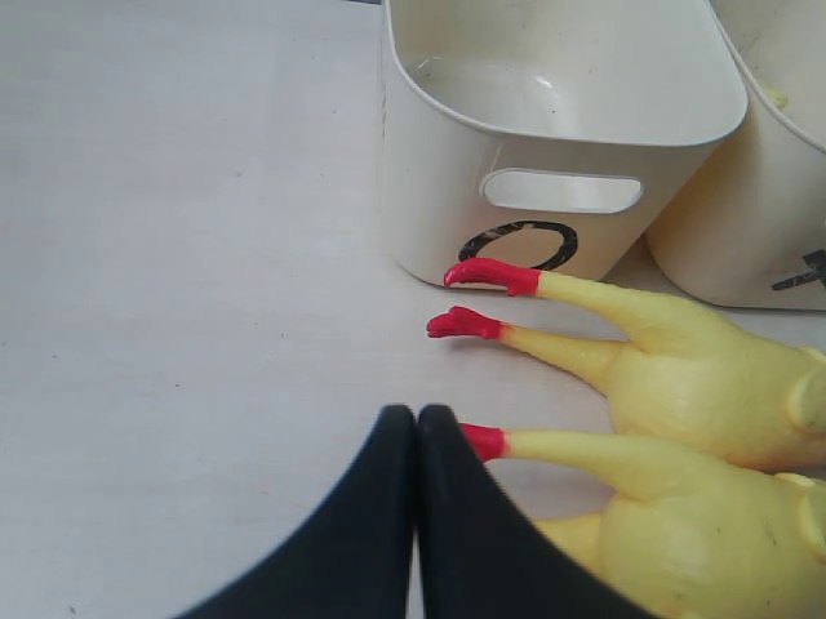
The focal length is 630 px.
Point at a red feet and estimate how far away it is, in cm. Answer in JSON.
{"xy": [520, 280], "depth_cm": 31.5}
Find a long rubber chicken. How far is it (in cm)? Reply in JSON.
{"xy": [692, 379], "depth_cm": 29.2}
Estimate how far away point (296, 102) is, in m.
0.473
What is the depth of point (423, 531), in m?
0.095
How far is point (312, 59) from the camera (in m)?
0.504
